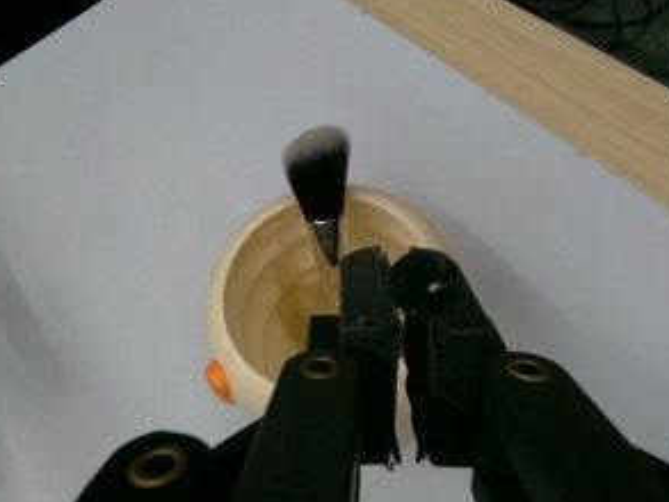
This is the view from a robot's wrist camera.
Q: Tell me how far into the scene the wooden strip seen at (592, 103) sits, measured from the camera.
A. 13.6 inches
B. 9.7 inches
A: A
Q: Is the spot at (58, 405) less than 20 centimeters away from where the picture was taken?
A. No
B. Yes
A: A
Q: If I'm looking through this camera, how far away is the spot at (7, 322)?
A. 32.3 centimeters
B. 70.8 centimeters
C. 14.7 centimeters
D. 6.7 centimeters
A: A
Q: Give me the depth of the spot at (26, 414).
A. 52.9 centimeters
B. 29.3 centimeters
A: B
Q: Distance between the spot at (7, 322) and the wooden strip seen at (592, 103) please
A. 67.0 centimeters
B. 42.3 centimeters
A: B
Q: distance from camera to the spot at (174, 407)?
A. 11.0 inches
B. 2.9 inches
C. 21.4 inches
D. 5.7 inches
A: A
